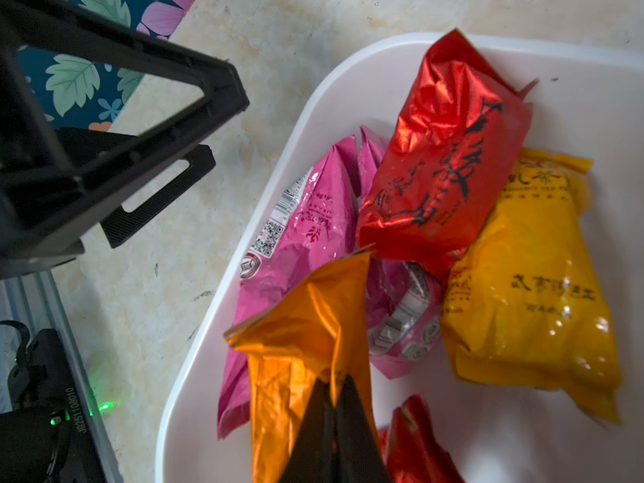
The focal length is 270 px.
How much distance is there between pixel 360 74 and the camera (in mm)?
129

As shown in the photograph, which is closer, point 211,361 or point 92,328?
point 211,361

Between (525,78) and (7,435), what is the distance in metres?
0.401

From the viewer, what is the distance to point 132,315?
0.240 m

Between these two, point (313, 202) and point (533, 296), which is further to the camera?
point (313, 202)

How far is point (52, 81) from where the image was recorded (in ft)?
1.018

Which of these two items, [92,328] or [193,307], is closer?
[193,307]

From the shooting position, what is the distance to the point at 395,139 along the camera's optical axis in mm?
116

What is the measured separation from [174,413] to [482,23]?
272 mm

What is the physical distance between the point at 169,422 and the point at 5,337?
32.6 centimetres

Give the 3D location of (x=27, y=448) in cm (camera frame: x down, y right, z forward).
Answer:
(15.3, -23.4, 21.3)

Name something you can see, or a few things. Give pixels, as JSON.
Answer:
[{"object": "orange tea bag", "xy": [304, 343]}]

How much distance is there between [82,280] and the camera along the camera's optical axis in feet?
0.900

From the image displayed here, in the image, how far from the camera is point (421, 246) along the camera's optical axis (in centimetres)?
10.7

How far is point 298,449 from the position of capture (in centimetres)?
5.0

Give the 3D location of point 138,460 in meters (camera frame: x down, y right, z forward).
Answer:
(0.158, -0.142, 0.208)

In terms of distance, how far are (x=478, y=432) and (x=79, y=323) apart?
342mm

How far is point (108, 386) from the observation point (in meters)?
0.234
